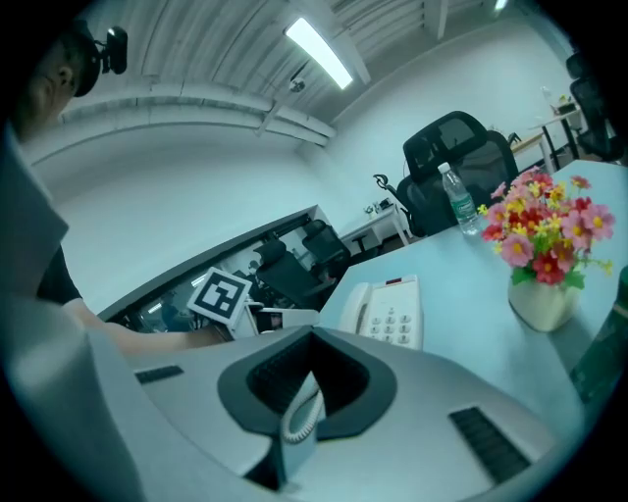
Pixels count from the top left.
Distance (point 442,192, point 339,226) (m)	2.21
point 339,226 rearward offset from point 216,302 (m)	2.47
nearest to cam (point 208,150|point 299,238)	point 208,150
